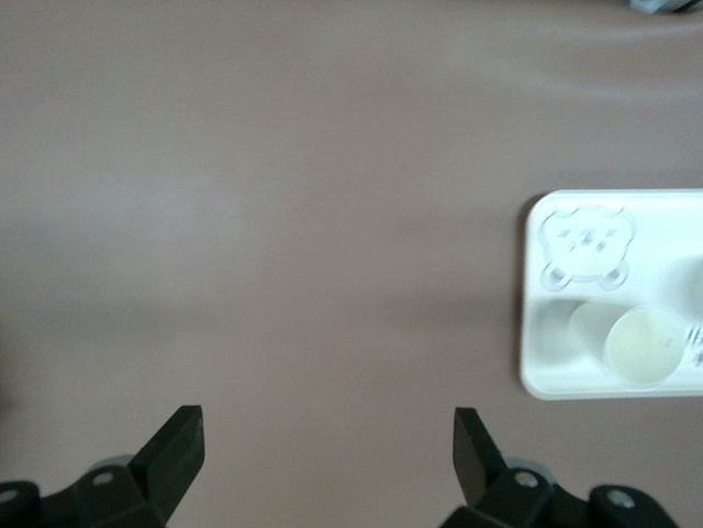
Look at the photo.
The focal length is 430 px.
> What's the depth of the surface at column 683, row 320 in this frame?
0.466 m
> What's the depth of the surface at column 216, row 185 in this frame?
0.437 m
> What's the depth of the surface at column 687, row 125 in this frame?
0.442 m
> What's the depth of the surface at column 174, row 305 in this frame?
0.450 m
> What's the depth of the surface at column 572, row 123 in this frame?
0.439 m
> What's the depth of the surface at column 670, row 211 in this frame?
0.450 m
